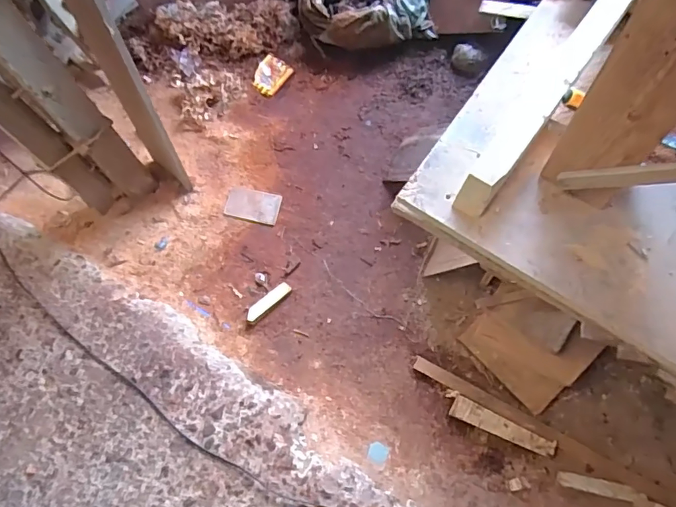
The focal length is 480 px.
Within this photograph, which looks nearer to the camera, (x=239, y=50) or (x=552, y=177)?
(x=552, y=177)

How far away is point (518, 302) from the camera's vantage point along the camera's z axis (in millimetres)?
1251

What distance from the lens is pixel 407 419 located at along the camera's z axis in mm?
1378

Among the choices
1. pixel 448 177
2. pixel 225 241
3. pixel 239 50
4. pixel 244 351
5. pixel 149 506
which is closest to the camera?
pixel 448 177

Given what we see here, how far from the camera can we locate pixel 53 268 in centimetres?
142.3

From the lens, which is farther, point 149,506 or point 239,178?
point 239,178

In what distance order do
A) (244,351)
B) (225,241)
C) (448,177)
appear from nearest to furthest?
1. (448,177)
2. (244,351)
3. (225,241)

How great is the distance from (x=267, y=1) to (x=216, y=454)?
156.2cm

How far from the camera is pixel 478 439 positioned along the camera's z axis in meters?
1.341

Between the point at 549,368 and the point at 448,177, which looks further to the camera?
the point at 549,368

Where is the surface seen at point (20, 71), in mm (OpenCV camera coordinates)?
(-676, -386, 1025)

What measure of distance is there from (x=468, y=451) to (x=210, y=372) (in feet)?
2.446

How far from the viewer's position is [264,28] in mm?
1792

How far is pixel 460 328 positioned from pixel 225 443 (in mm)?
738

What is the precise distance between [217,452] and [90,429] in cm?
34.9

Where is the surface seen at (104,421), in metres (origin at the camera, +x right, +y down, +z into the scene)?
(-0.619, 0.445, 1.278)

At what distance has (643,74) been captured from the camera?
0.504m

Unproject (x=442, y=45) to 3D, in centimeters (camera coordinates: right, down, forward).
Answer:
(36.7, -72.8, 168.4)

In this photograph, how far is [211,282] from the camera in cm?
153.2

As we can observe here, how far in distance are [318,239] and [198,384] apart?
58.9 centimetres

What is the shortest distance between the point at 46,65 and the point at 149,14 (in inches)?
36.01

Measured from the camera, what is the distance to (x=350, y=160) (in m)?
1.662

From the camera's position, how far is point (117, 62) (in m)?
1.185
